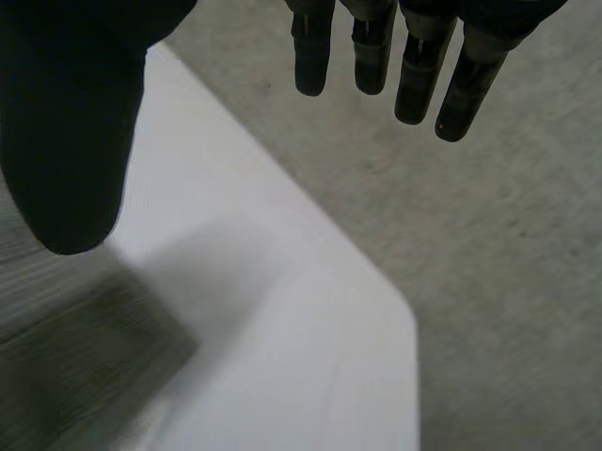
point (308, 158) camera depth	60.4 cm.
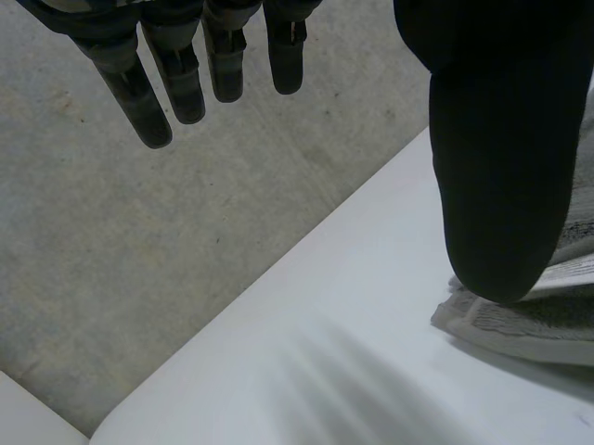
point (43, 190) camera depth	53.8 cm.
